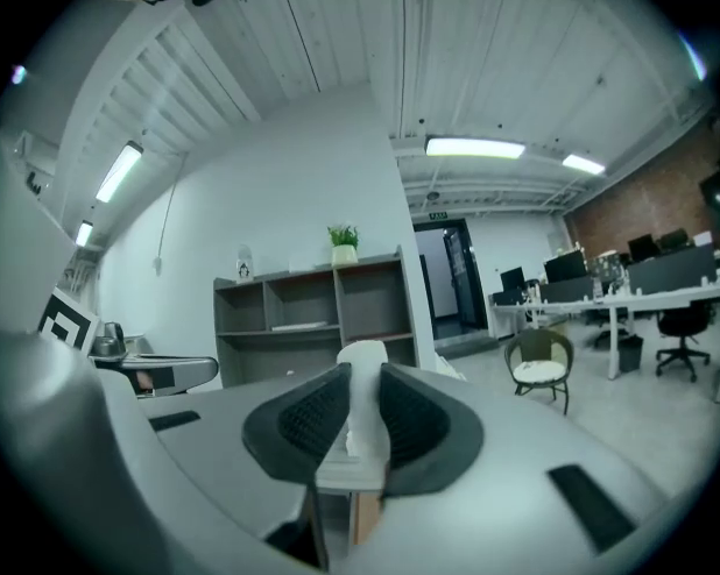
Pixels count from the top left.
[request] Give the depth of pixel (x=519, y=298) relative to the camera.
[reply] The depth is 214.2 cm.
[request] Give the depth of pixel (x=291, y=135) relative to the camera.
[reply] The depth is 90.3 cm.
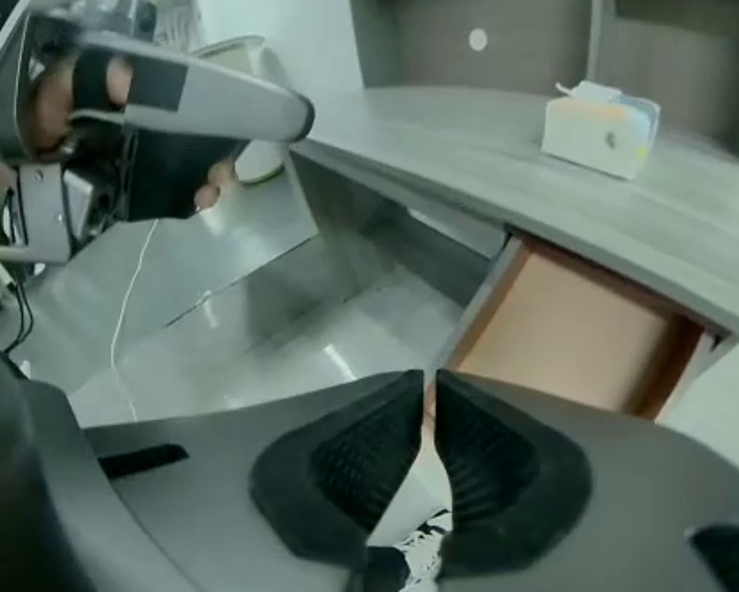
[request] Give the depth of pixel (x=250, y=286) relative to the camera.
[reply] The depth is 91.2 cm.
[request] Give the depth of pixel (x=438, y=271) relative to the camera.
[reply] The depth is 82.5 cm.
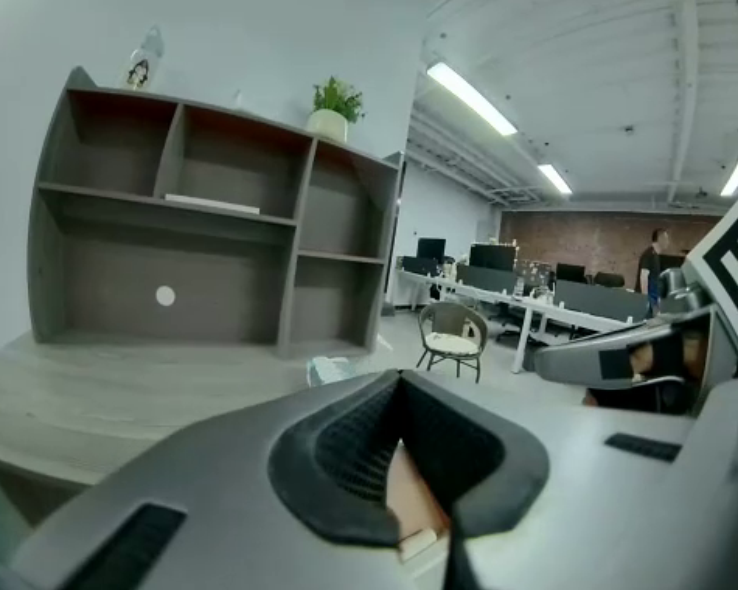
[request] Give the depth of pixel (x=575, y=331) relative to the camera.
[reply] The depth is 194.1 cm.
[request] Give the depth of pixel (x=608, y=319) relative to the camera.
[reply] The depth is 136.6 cm.
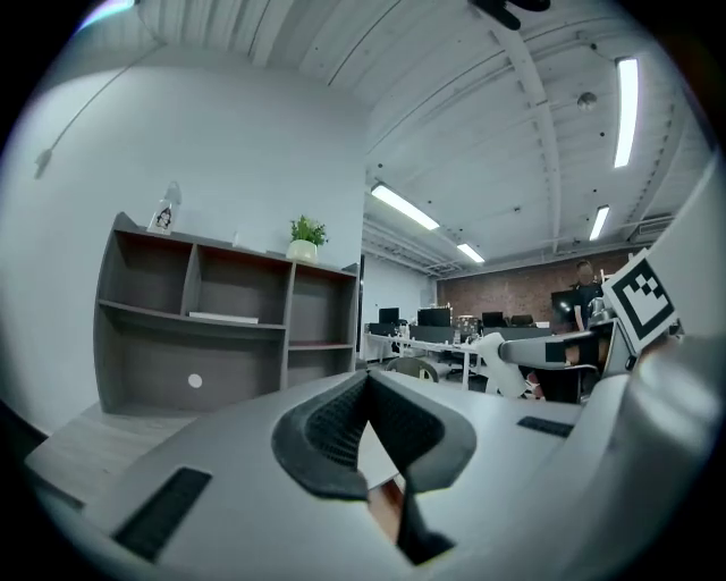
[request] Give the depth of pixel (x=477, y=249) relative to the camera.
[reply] The depth is 375.5 cm.
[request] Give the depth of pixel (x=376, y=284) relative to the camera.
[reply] The depth is 429.0 cm.
